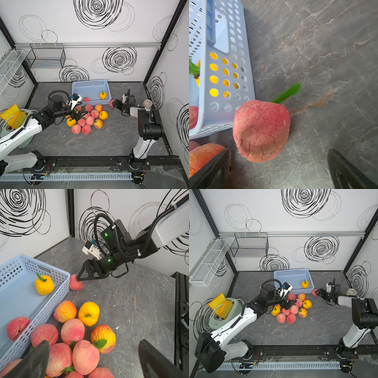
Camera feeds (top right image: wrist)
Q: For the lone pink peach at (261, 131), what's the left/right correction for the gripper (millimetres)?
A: left: 16 millimetres
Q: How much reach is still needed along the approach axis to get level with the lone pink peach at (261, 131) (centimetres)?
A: 1.1 centimetres
